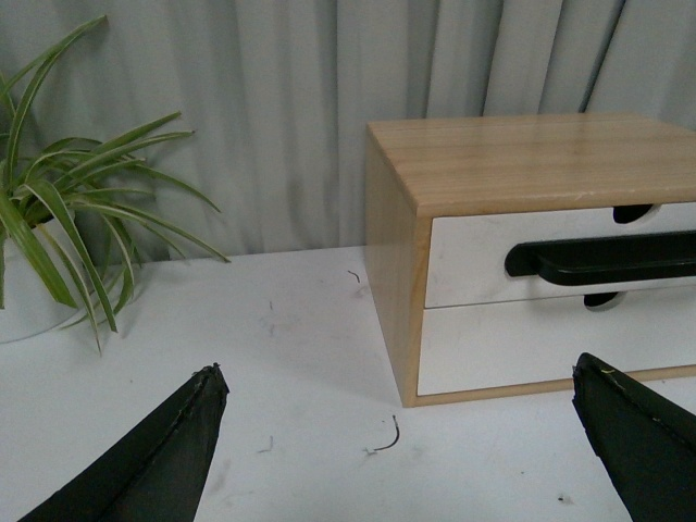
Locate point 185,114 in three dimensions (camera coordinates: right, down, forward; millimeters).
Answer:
(-203, -191, 541)

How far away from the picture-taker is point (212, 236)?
0.644 meters

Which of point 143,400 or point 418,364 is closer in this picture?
point 418,364

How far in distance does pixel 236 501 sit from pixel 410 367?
0.178 meters

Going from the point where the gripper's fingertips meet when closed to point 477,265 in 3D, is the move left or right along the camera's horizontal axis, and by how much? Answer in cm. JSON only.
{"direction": "right", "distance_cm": 9.1}

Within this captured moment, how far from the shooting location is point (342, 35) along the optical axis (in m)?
0.508

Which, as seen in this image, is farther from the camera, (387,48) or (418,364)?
(387,48)

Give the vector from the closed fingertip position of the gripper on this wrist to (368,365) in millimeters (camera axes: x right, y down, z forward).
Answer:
(13, 84, 364)

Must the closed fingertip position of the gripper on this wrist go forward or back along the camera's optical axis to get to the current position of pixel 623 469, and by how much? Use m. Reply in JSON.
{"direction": "back", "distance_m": 0.017}

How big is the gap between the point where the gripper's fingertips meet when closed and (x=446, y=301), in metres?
0.255

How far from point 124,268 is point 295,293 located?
21.7 centimetres

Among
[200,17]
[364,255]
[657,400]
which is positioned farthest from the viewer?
[364,255]

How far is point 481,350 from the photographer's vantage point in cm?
38.2

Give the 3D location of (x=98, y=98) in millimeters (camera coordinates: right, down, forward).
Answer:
(-301, -204, 519)

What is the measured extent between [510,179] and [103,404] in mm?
428

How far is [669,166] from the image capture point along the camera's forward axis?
36.1 centimetres

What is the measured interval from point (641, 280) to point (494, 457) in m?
0.186

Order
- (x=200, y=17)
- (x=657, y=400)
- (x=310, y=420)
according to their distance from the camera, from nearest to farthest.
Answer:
(x=657, y=400)
(x=310, y=420)
(x=200, y=17)

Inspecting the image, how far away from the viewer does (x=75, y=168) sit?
497 millimetres

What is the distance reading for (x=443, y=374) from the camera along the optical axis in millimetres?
393

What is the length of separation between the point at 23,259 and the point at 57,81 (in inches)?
8.32

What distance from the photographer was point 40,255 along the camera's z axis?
0.438 metres

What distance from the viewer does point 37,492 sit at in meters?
0.346

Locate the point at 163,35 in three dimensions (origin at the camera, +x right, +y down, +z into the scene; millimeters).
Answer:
(-211, -265, 492)

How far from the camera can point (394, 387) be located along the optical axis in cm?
43.8

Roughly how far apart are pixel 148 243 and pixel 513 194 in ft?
1.723
